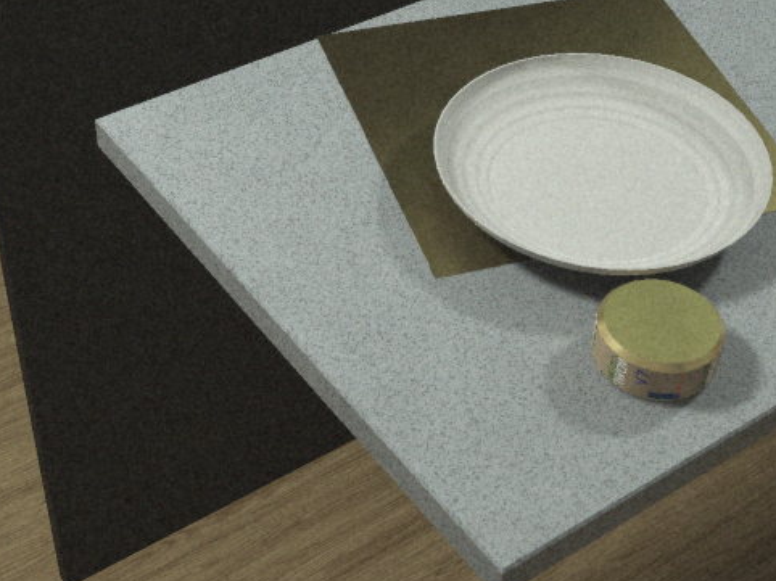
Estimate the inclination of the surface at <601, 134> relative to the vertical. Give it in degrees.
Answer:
90°
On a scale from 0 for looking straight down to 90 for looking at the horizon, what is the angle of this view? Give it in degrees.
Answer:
46°
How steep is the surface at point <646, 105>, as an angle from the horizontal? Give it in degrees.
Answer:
29°
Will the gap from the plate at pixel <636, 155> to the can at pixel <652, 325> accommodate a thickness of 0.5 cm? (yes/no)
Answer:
Yes
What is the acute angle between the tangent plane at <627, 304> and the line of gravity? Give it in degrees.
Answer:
90°
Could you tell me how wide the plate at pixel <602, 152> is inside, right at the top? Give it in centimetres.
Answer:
24.7 cm
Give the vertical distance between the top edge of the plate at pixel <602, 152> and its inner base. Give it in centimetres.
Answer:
3.2 cm
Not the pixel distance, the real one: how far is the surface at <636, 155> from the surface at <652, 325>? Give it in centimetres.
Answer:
21.8 cm
